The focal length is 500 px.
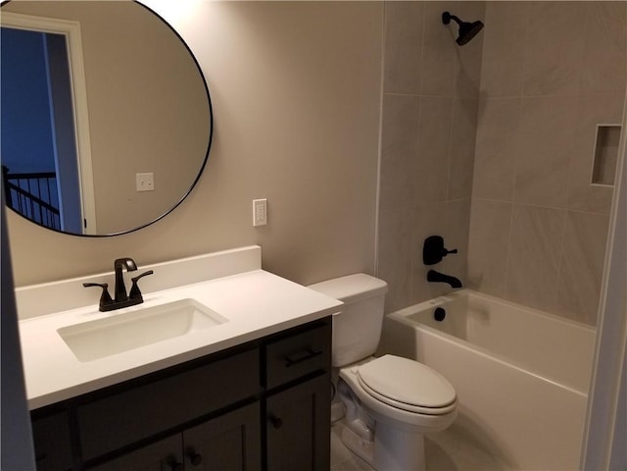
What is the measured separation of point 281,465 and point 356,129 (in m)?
1.45

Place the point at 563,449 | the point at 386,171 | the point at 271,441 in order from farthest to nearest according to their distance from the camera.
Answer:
the point at 386,171
the point at 563,449
the point at 271,441

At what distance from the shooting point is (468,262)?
3035 millimetres

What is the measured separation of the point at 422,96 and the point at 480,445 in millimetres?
1709

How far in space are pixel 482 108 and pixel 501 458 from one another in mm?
1827

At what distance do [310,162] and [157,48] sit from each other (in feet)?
2.57

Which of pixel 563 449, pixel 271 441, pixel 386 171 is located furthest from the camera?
pixel 386 171

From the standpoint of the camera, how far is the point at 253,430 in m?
1.55

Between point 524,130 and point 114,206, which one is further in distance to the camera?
point 524,130

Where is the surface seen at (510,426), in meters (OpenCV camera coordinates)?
(0.87, 0.84, 2.21)

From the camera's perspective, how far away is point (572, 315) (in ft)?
8.51

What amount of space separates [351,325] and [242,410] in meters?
0.80

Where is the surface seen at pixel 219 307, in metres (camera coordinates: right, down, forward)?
(-0.31, 0.24, 1.66)

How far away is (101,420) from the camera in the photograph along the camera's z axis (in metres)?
1.23

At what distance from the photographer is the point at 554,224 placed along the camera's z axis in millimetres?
2609

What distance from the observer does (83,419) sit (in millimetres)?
1200

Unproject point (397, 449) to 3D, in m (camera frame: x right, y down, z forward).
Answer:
(0.35, 0.89, 2.07)

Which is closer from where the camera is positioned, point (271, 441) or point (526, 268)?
point (271, 441)

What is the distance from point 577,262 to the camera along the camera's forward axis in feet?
8.32

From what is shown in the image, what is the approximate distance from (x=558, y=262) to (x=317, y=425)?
1619 millimetres

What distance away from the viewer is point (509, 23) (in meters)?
2.66

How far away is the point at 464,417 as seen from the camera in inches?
93.4

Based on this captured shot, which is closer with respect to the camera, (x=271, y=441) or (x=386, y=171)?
(x=271, y=441)
